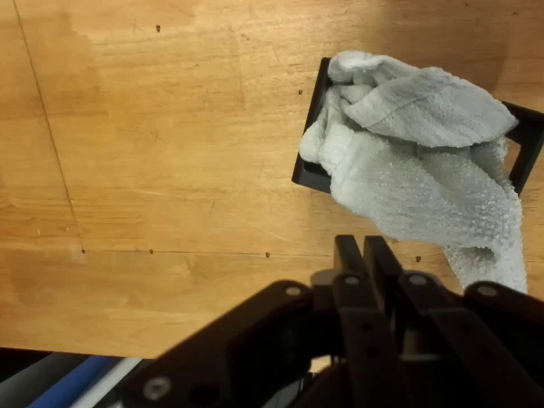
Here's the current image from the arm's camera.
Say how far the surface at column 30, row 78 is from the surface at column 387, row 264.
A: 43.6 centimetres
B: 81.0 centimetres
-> A: 43.6 centimetres
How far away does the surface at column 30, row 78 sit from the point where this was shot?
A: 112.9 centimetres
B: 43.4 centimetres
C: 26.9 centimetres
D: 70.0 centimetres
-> B: 43.4 centimetres
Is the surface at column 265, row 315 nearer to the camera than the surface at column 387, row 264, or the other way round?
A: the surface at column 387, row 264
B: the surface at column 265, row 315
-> B: the surface at column 265, row 315
